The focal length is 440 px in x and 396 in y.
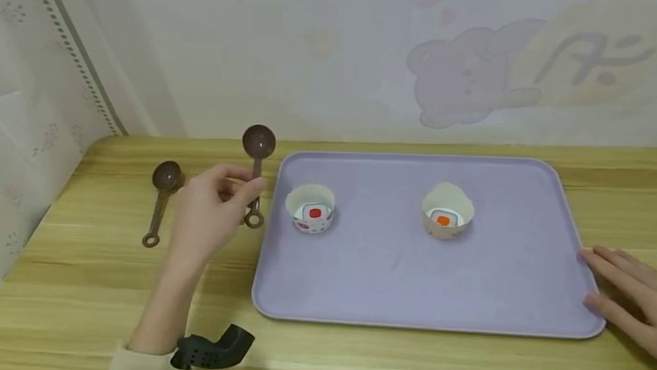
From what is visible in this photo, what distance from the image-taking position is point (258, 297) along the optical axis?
507 mm

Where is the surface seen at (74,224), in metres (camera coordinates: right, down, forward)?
(-0.332, 0.056, 0.580)

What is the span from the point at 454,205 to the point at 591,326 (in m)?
0.195

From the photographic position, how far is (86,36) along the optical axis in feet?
1.719

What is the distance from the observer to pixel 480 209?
1.894 feet

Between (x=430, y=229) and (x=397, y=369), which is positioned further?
(x=430, y=229)

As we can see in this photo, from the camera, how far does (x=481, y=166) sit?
2.041ft

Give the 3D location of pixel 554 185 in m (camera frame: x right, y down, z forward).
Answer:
(0.299, -0.001, 0.588)

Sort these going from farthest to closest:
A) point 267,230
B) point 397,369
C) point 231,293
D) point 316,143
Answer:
point 316,143, point 267,230, point 231,293, point 397,369

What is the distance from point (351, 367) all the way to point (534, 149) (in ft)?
1.426

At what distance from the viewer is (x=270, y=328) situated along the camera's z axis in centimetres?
48.3

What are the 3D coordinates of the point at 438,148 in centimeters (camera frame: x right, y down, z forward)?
(16.3, -6.1, 65.3)

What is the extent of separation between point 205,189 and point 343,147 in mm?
281

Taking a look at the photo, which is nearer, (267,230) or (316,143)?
(267,230)

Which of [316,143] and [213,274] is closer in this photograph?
[213,274]

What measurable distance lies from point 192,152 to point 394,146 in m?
0.303

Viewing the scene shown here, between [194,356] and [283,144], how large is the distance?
14.28 inches

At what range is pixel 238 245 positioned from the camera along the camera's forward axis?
21.86 inches

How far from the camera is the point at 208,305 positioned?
0.504 m

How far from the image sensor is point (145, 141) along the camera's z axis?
26.69 inches

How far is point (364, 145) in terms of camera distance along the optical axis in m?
0.663

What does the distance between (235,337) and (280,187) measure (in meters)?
0.248

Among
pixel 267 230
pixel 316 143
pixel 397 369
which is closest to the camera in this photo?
pixel 397 369
